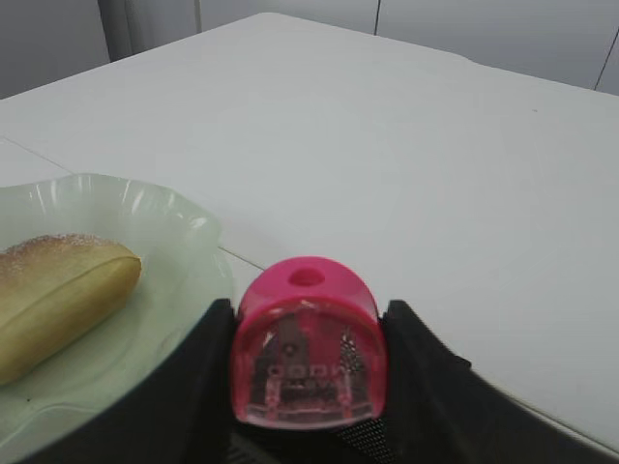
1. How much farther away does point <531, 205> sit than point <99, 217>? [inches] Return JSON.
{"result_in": 3.8}
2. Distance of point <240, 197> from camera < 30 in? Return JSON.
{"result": true}
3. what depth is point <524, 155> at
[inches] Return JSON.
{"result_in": 21.4}
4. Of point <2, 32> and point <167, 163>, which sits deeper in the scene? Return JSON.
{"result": "point <2, 32>"}
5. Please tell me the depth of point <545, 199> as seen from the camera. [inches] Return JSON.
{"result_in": 18.7}
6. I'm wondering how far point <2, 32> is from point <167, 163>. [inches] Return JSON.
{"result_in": 33.5}
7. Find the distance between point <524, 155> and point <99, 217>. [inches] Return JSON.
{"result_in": 17.7}
